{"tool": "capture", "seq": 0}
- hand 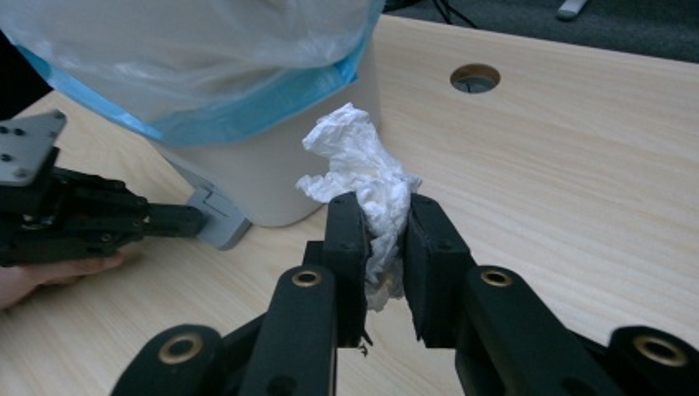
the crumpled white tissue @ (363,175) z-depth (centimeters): 12.0
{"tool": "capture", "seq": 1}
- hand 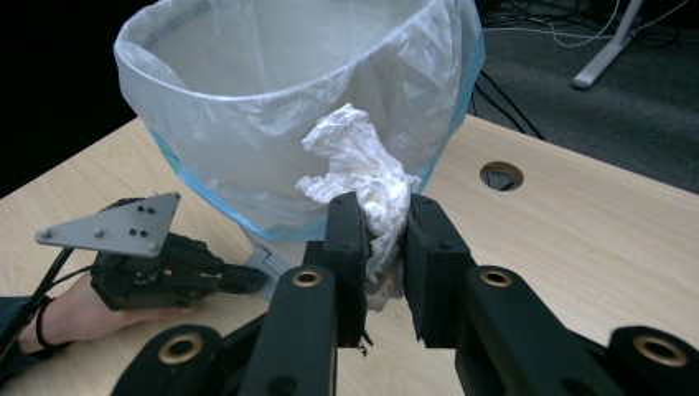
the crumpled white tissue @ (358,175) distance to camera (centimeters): 12.1
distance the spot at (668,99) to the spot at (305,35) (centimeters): 164.6
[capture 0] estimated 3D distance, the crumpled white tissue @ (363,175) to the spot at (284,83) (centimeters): 10.2
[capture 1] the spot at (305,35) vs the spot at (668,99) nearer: spot at (305,35)
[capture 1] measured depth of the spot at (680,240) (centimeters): 35.1
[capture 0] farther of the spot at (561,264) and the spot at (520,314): spot at (561,264)
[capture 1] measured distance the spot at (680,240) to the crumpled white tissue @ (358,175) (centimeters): 39.9
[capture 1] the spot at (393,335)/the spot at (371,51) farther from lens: spot at (393,335)
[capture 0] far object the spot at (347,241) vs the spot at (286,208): spot at (286,208)
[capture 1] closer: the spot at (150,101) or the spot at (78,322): spot at (150,101)
